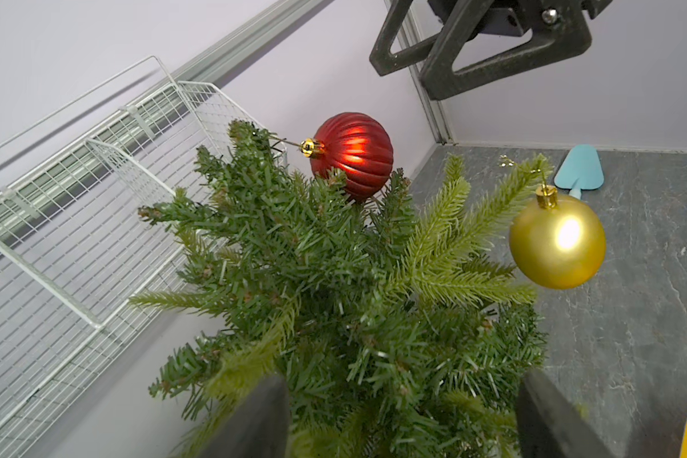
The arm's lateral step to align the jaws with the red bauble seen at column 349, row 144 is 1.1 inches to the left.
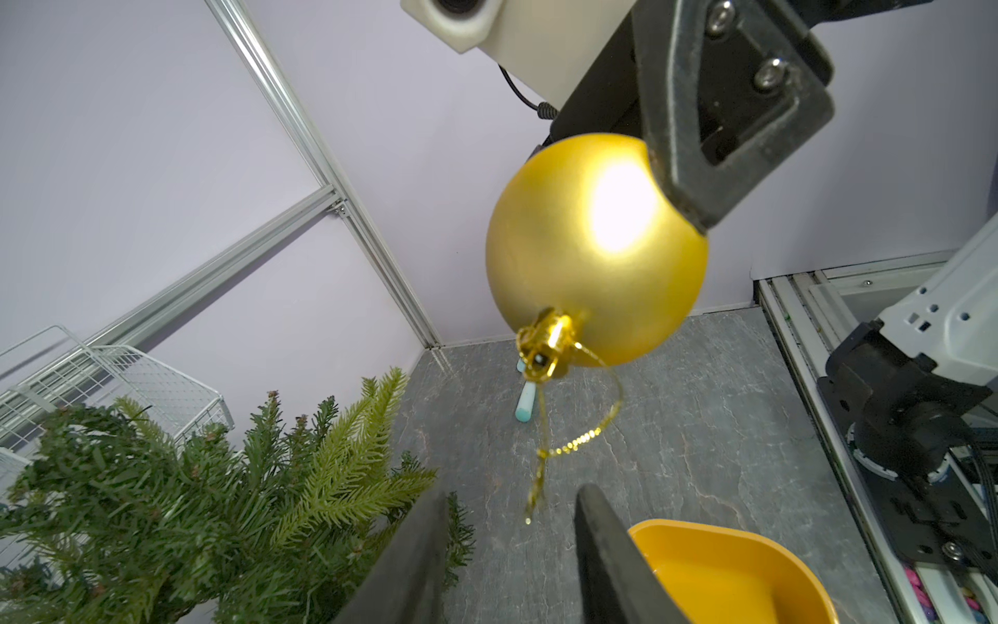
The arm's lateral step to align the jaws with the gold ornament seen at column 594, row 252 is 0.8 inches to the right.
